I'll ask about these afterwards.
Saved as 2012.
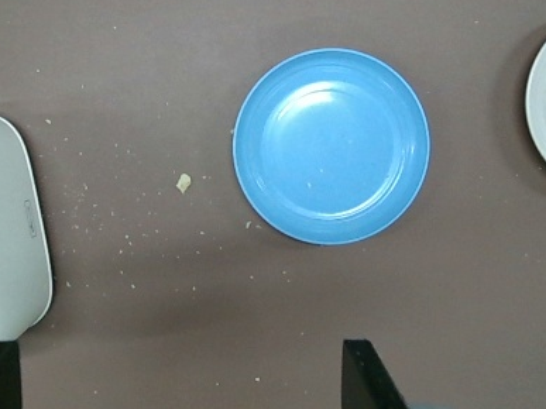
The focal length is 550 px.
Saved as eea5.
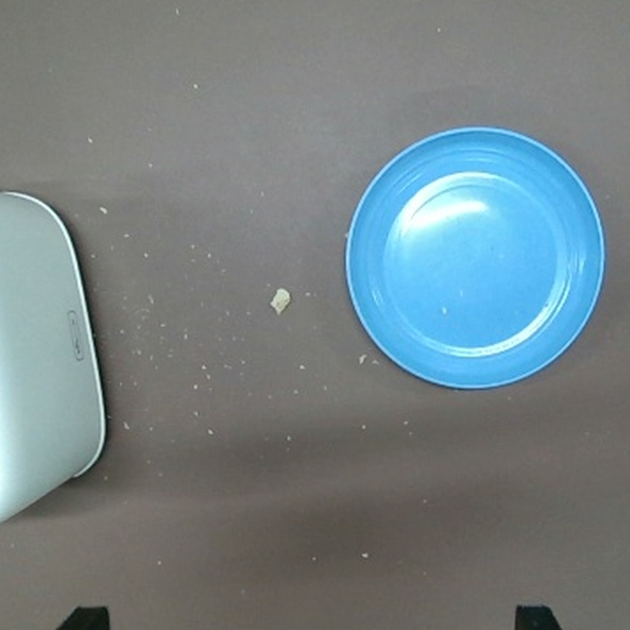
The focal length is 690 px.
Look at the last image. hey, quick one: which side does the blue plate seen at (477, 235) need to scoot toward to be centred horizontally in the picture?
Left
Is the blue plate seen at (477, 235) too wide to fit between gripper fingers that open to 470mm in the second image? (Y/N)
N
